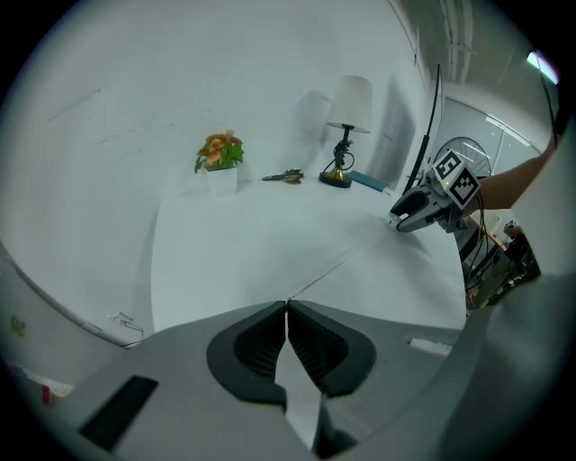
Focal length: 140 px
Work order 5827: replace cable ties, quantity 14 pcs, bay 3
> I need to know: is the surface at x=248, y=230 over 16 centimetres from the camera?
Yes
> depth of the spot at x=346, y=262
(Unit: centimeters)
19.5 centimetres
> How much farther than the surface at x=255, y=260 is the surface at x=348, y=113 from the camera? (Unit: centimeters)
14.6 centimetres
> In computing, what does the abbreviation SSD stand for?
Solid-state drive
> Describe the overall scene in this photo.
A gripper with black fingers points toward a mostly bare white table against a pale wall. A few decorative items stand along the back of the table. On the right, a person's arm is beside another gripper carrying black-and-white square markers.
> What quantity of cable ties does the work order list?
14 pcs
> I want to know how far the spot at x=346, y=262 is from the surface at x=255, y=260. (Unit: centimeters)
13.5 centimetres
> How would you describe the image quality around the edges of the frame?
The view is strongly curved by a wide-angle lens, and the corners fade to black.
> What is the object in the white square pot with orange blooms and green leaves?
A small flowering plant, possibly artificial
